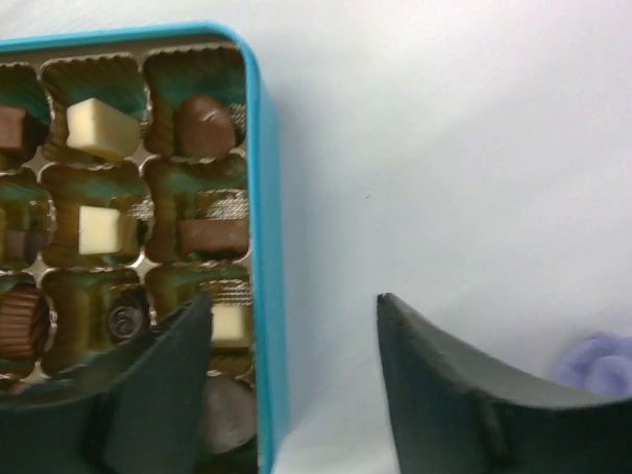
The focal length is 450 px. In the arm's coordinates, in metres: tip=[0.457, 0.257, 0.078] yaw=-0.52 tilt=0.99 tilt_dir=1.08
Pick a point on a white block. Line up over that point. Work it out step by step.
White block: at (102, 129)
Spot straight below the gripper: (301, 300)
Offset right in the image: about -0.085 m
Offset up in the image: about 0.074 m
Image right, in the arm's axes = (cos(yaw), sin(yaw)) = (cos(-0.52), sin(-0.52)) = (0.868, -0.497)
Image up, in the arm's axes = (-sin(yaw), cos(yaw)) = (0.497, 0.868)
Move = offset right * image right + offset up * image up = -0.085 * (0.868, -0.497) + 0.074 * (0.497, 0.868) = (-0.037, 0.106) m
New position = tip + move = (0.457, 0.257) + (-0.037, 0.106) = (0.420, 0.363) m
Distance to move = sqrt((-0.037)^2 + 0.106^2) = 0.112 m
Lined up to begin with (within 0.02 m)? 0.112 >= 0.02, so no
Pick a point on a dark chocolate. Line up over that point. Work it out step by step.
Dark chocolate: at (203, 122)
Spot straight below the gripper: (301, 300)
Offset right in the image: about -0.040 m
Offset up in the image: about 0.076 m
Image right, in the arm's axes = (cos(yaw), sin(yaw)) = (cos(-0.52), sin(-0.52)) = (0.868, -0.497)
Image up, in the arm's axes = (-sin(yaw), cos(yaw)) = (0.497, 0.868)
Move = offset right * image right + offset up * image up = -0.040 * (0.868, -0.497) + 0.076 * (0.497, 0.868) = (0.003, 0.086) m
New position = tip + move = (0.457, 0.257) + (0.003, 0.086) = (0.460, 0.343) m
Distance to move = sqrt(0.003^2 + 0.086^2) = 0.086 m
Lined up to begin with (within 0.02 m)? 0.086 >= 0.02, so no
